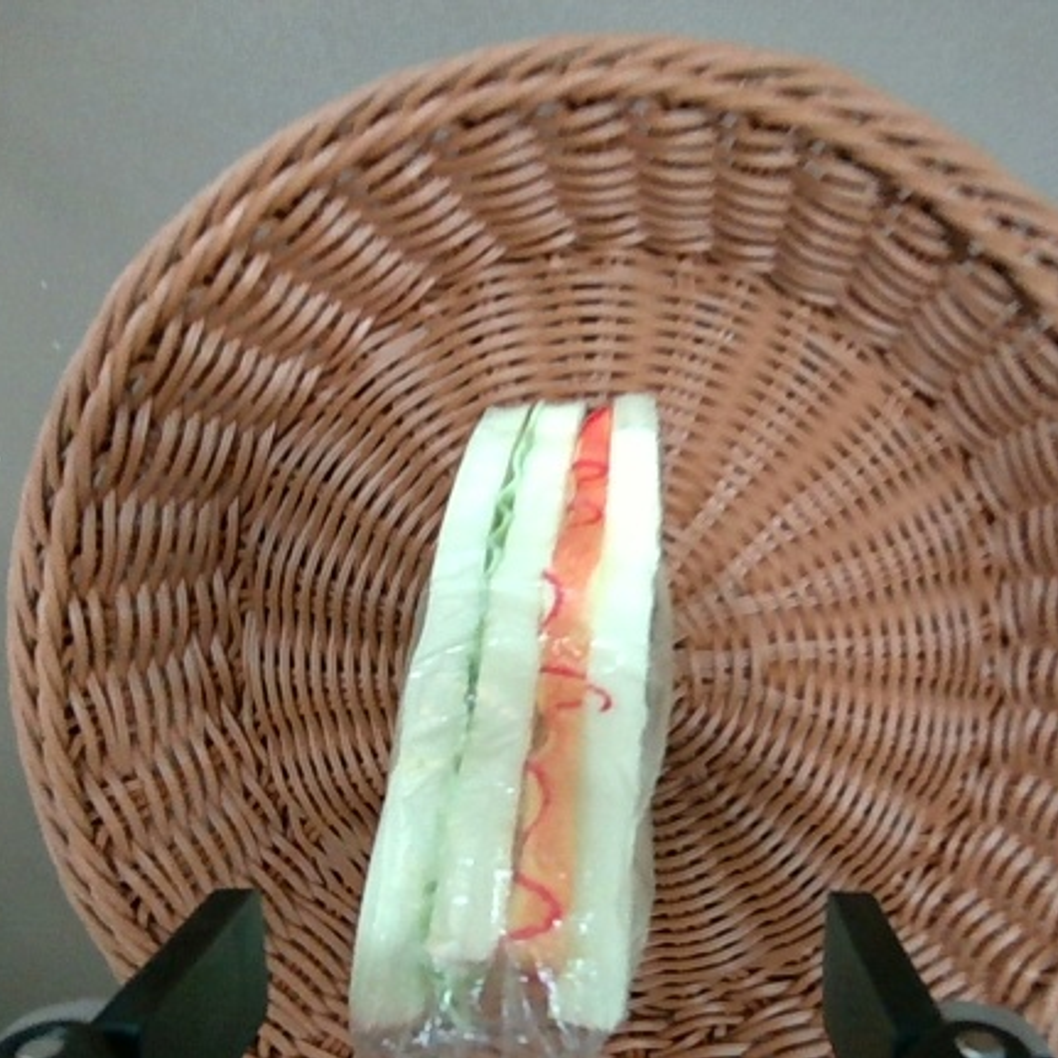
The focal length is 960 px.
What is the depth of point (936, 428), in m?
0.259
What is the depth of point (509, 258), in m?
0.257
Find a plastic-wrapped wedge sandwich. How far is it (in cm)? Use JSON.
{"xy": [504, 909], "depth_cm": 16.5}
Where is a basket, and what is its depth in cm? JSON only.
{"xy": [951, 590], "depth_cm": 26.5}
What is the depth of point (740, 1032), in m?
0.276
